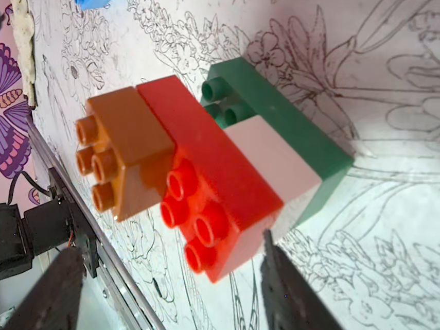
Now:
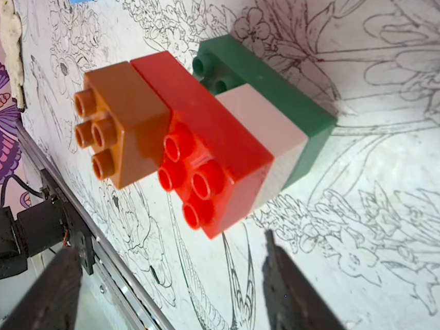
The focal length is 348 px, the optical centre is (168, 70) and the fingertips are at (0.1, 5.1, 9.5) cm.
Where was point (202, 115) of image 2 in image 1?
[208, 152]
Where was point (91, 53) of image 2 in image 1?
[101, 59]
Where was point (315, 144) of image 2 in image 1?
[329, 185]
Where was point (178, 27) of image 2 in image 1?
[189, 43]
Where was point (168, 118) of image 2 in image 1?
[172, 152]
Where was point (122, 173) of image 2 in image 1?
[122, 207]
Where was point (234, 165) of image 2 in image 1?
[240, 211]
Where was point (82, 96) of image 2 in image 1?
[83, 123]
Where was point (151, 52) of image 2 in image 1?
[159, 72]
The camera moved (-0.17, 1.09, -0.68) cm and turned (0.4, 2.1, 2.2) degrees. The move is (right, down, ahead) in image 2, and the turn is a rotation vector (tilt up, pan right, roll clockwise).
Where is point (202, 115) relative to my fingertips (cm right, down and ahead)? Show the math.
Same point in image 1: (208, 152)
Lens distortion: small
Corrected for the turn = (208, 152) rotated by (-0.4, -2.1, -2.2) degrees = (198, 153)
Parallax in y = 153 - 115 = 38 px
Pixels from centre = 153 - 70 = 83 px
Depth = (focal length * move down - pixels from centre * move ahead) / parallax = (348 * 1.09 - 83 * (-0.68)) / 38 = (379.32 - (-56.44)) / 38 = 435.76 / 38 = 11.5 cm
Right of the camera = (x - centre x) * depth / focal length = (202 - 168) * 11.5 / 348 = 1.1 cm
Down from the camera = (y - centre y) * depth / focal length = (115 - 70) * 11.5 / 348 = 1.5 cm
From the fingertips = (right, down, depth) - fingertips = (1.1, 1.5, 11.5) - (0.1, 5.1, 9.5) = (1.0, -3.6, 2.0) cm
Would closing now pinch that exact spot? no
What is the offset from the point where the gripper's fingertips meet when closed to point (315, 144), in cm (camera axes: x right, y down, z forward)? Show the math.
Same point in image 1: (329, 185)
Lens distortion: small
Corrected for the turn = (329, 185) rotated by (-0.4, -2.1, -2.2) degrees = (318, 180)
Parallax in y = 180 - 144 = 36 px
Pixels from centre = 180 - 70 = 110 px
Depth = (focal length * move down - pixels from centre * move ahead) / parallax = (348 * 1.09 - 110 * (-0.68)) / 36 = (379.32 - (-74.8)) / 36 = 454.12 / 36 = 12.6 cm
Right of the camera ~ 5.3 cm
Down from the camera ~ 2.5 cm
From the fingertips = (right, down, depth) - fingertips = (5.3, 2.5, 12.6) - (0.1, 5.1, 9.5) = (5.2, -2.6, 3.1) cm
Would closing now pinch that exact spot? no
